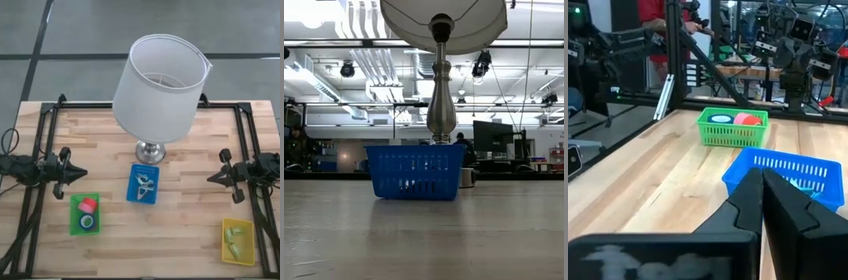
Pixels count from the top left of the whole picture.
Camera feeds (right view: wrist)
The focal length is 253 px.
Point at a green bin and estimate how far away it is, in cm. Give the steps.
Location: (733, 127)
Opposite edges: (697, 125), (766, 130)
Size in pixels = sqrt((766 - 697)^2 + (130 - 125)^2) = 69 px
Real size: about 14.8 cm
Depth = focal length * real size / size in pixels = 253 * 14.8 / 69 = 54.3 cm
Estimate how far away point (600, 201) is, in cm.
36.8
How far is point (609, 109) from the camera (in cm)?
352.8
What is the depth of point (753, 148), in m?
0.420
